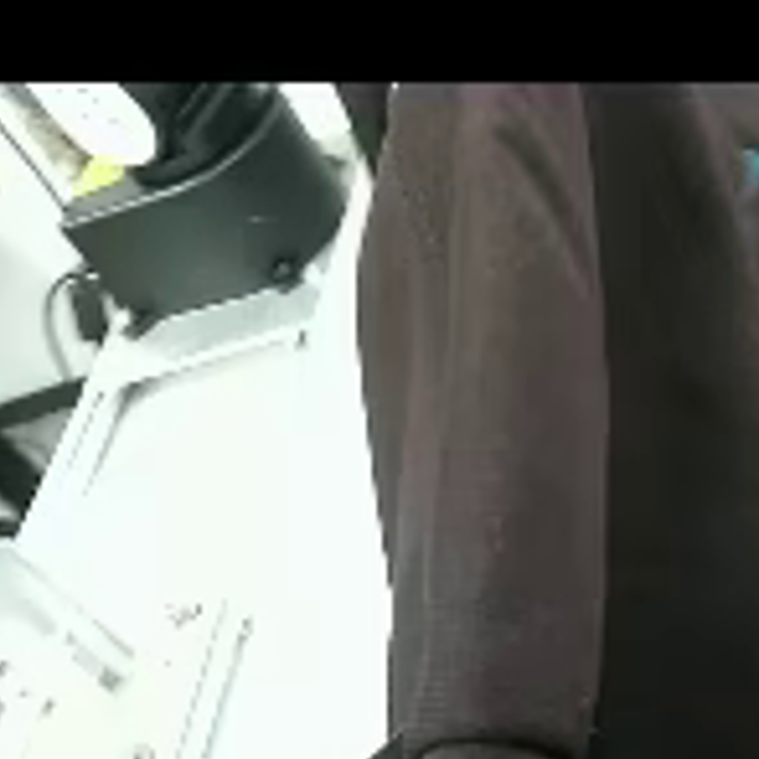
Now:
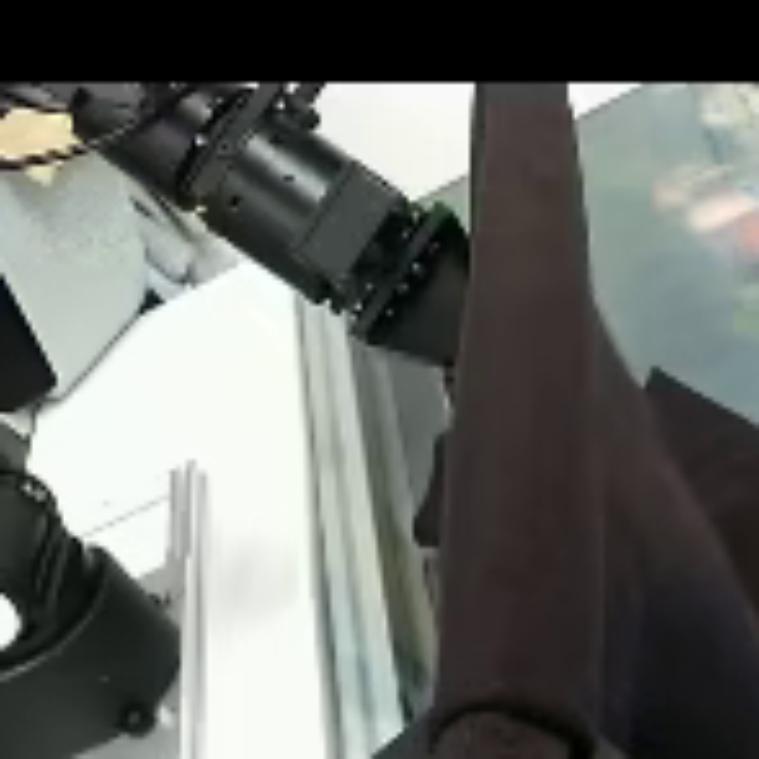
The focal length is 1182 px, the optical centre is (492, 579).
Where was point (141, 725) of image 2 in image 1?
[288, 281]
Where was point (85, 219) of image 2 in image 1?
out of view
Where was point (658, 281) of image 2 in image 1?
out of view
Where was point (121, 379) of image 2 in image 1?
out of view
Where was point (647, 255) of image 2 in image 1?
out of view
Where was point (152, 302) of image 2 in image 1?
out of view
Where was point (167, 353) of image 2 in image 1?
out of view
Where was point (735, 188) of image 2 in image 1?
out of view
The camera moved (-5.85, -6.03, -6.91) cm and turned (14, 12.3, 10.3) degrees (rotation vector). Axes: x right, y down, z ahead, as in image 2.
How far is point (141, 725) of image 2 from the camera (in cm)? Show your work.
Same point in image 1: (288, 281)
Lens distortion: small
Corrected for the turn = (288, 281) rotated by (-14, -12.3, -10.3) degrees = (-5, 632)
Parallax in x = -5 - 141 = -146 px
Pixels from centre = -5 - 492 = -497 px
Depth = (focal length × move right - pixels from centre × move ahead) / parallax = (1182 × (-5.85) - (-497) × (-6.91)) / (-146) = (-6914.7 - 3434.27) / (-146) = -10348.97 / (-146) = 70.9 cm
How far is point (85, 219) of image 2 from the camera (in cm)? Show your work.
Same point in image 1: out of view, so can't triangulate
Depth ≈ 115.6 cm
